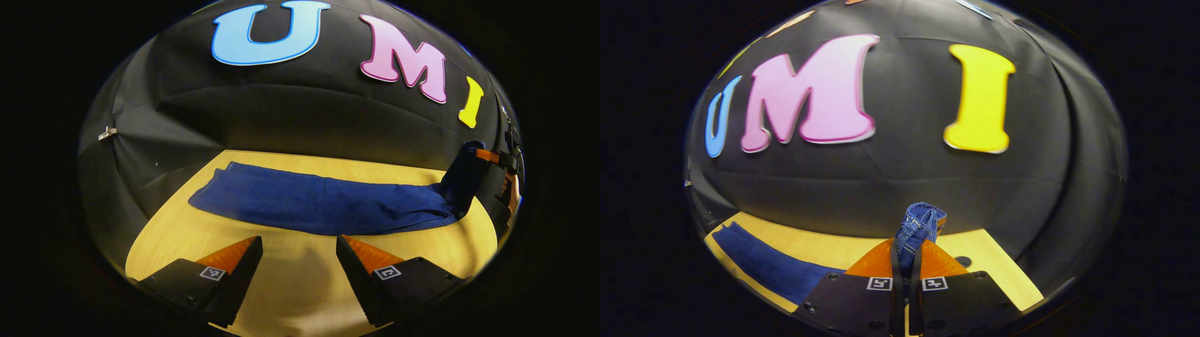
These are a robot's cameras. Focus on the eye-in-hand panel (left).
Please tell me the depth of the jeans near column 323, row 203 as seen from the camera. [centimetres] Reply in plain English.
In this image, the depth of the jeans near column 323, row 203 is roughly 31.6 centimetres.
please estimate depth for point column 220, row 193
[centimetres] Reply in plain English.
In camera coordinates, point column 220, row 193 has a depth of 32.1 centimetres.
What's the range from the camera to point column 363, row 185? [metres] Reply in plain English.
The estimated depth of point column 363, row 185 from the camera is 0.378 metres.
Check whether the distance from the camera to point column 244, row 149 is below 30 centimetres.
no
